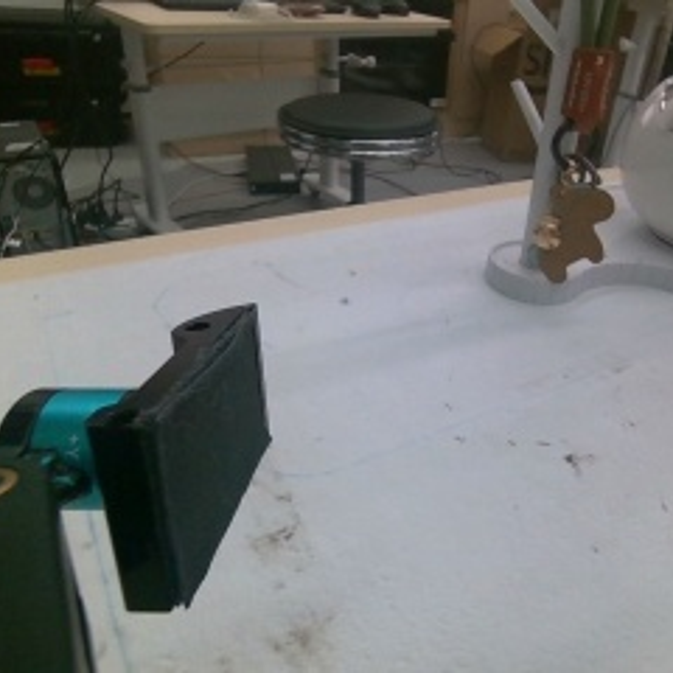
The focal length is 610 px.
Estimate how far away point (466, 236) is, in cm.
42.7
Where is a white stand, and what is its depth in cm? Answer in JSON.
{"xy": [643, 262], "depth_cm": 38.6}
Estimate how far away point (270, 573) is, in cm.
19.5
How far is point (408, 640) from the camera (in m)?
0.180
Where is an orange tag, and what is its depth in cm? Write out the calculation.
Location: (593, 63)
Endpoints: (582, 133), (594, 50)
Size in the image = sqrt((594 - 582)**2 + (133 - 50)**2) = 84 px
Real size ~ 3.9 cm
Distance from the camera = focal length * real size / size in the image = 610 * 3.9 / 84 = 28.3 cm
